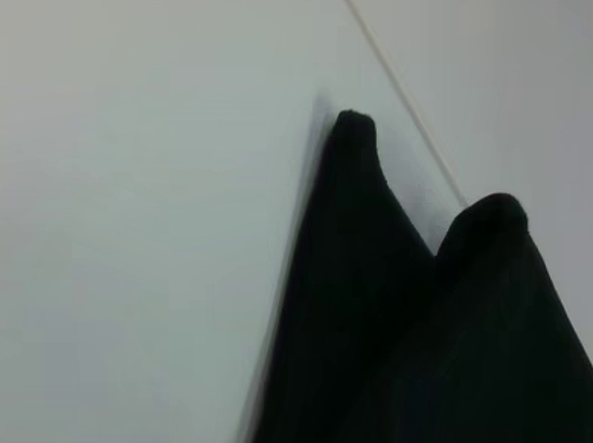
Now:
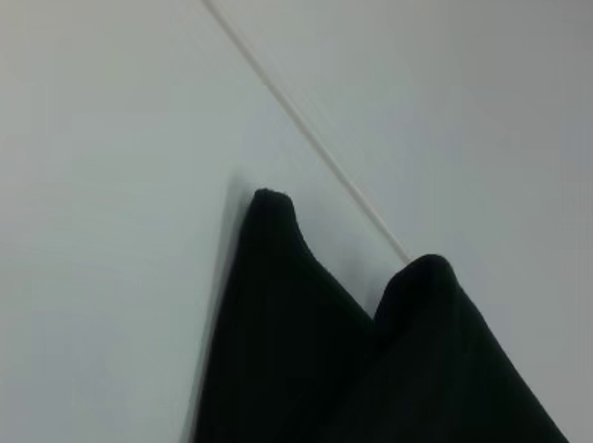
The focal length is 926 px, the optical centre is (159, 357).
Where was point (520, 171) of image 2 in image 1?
[567, 137]
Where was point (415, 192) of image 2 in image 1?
[474, 141]
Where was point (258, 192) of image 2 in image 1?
[342, 113]
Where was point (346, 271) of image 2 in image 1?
[411, 207]
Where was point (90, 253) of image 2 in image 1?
[190, 150]
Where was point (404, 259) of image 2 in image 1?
[461, 204]
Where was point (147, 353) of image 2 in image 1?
[234, 255]
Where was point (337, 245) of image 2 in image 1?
[404, 181]
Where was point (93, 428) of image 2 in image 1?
[186, 318]
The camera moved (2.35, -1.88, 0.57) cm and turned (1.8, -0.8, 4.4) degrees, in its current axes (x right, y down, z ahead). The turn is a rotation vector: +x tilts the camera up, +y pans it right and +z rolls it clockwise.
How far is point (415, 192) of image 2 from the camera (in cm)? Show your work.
Same point in image 1: (474, 141)
Lens distortion: small
Corrected for the turn = (474, 141) rotated by (-1.8, 0.8, -4.4) degrees = (470, 147)
Shift in x = 470 - 415 = 55 px
Pixels from centre = 470 - 159 = 311 px
Depth = (focal length · move right - pixels from centre · move ahead) / shift = (926 · 2.35 - 311 · 0.57) / 55 = (2176.1 - 177.27) / 55 = 1998.83 / 55 = 36.3 cm
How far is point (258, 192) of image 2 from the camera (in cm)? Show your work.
Same point in image 1: (342, 113)
Lens distortion: small
Corrected for the turn = (342, 113) rotated by (-1.8, 0.8, -4.4) degrees = (336, 130)
Shift in x = 336 - 258 = 78 px
Pixels from centre = 336 - 159 = 177 px
Depth = (focal length · move right - pixels from centre · move ahead) / shift = (926 · 2.35 - 177 · 0.57) / 78 = (2176.1 - 100.89) / 78 = 2075.21 / 78 = 26.6 cm
